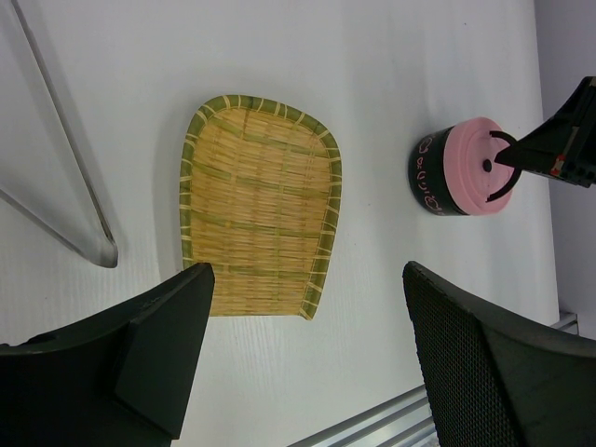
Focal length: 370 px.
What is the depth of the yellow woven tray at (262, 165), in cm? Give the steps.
Physical span ≈ 20.6 cm
Opposite edges: (255, 314), (263, 99)
Apparent span = √((263 − 255)² + (314 − 99)²) = 215 px
Depth = focal length × physical span ÷ apparent span = 370 × 20.6 ÷ 215 = 35.5 cm
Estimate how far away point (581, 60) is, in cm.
66.3
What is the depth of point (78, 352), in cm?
6.5
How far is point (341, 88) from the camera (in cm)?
44.0
